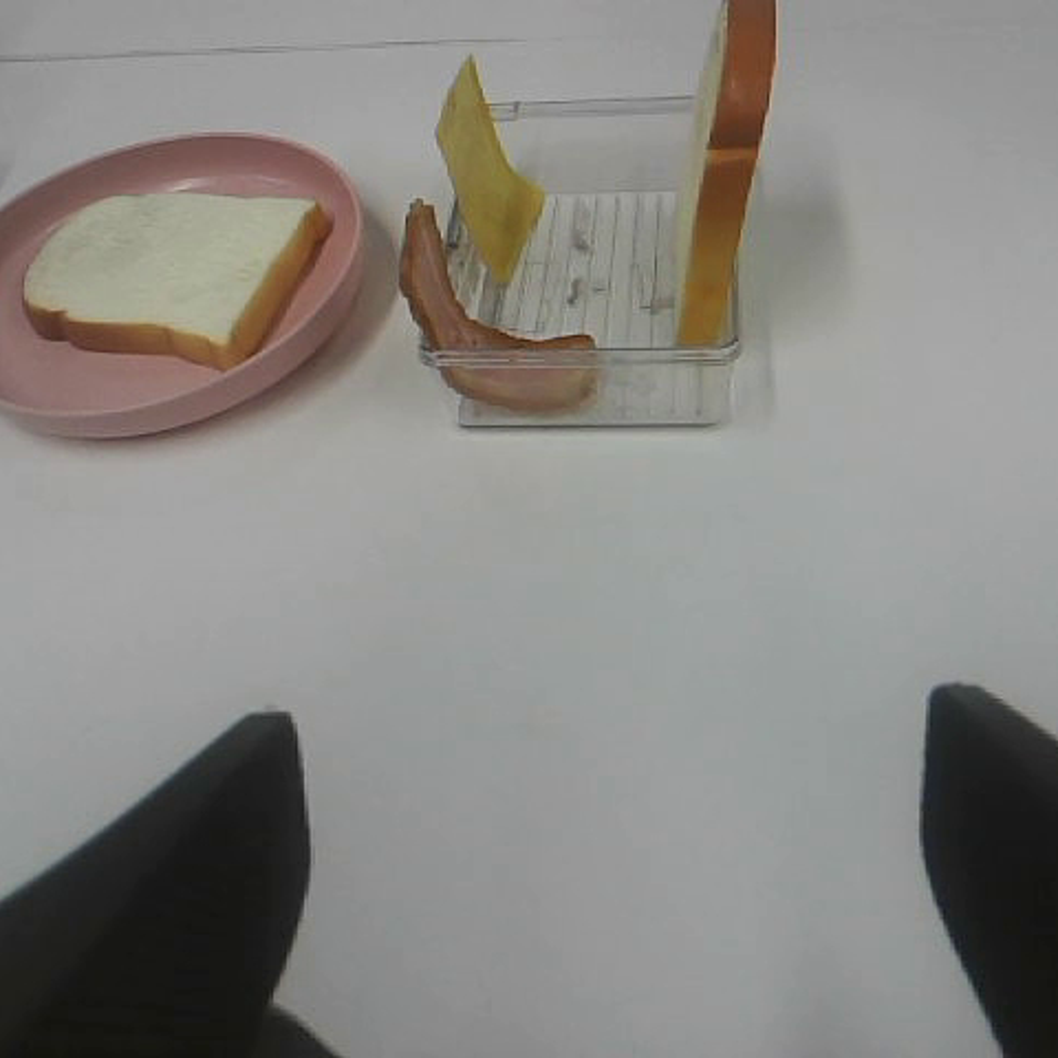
Q: Suppose a detector swapped the horizontal pixel positions of the yellow cheese slice at x=501, y=203 and the bread slice at x=173, y=274, with x growing rightward. Would the x-value it gives the bread slice at x=173, y=274 be too large or too small?
A: too large
Q: If the picture were rotated 90 degrees to the left, would the bread slice at x=173, y=274 sit below or above the yellow cheese slice at x=501, y=203?
A: below
